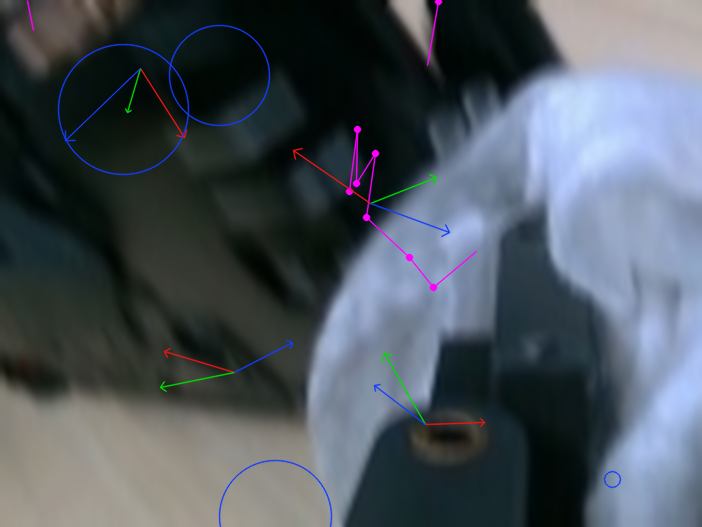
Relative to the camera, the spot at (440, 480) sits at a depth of seven centimetres.
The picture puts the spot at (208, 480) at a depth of twenty centimetres.
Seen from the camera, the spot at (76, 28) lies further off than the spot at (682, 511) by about three centimetres.
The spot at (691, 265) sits eight centimetres from the camera.
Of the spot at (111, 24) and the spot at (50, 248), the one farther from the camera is the spot at (50, 248).
